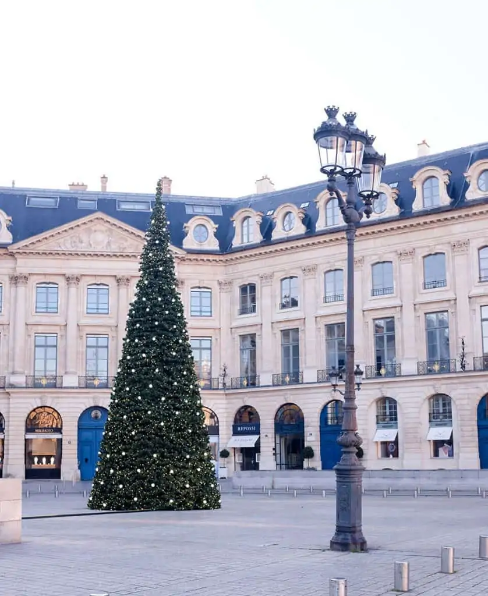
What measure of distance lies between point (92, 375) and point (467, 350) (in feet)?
69.5

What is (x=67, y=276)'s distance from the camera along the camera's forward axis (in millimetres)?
52312

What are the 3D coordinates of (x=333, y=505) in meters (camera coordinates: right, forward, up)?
(2.83, 28.36, -6.52)

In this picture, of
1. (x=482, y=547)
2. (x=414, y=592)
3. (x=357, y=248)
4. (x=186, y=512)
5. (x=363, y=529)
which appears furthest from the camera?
(x=357, y=248)

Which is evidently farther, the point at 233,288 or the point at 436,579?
the point at 233,288

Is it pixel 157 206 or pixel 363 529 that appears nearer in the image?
pixel 363 529

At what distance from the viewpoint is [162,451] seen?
24781 millimetres

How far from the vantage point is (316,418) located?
49.2 metres

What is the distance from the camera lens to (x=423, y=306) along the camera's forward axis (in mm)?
46469

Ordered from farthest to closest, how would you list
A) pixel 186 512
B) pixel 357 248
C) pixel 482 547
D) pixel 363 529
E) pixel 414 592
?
1. pixel 357 248
2. pixel 186 512
3. pixel 363 529
4. pixel 482 547
5. pixel 414 592

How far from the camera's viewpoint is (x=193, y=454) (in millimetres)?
25156

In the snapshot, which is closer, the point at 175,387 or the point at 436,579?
the point at 436,579

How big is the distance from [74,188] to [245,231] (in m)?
12.1

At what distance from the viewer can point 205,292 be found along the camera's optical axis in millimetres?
54312

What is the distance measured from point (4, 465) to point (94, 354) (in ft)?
26.0

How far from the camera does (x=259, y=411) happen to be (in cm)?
5156

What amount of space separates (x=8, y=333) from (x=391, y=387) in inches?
860

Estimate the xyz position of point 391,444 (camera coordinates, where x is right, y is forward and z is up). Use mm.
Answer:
(7632, 46688, -7572)

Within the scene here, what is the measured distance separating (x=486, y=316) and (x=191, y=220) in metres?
19.0

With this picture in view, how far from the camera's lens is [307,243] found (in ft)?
166

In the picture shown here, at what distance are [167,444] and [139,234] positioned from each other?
29.0m

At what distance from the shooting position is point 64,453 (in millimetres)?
50656

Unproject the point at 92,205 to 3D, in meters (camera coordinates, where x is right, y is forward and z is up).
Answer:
(-9.27, 55.16, 5.64)
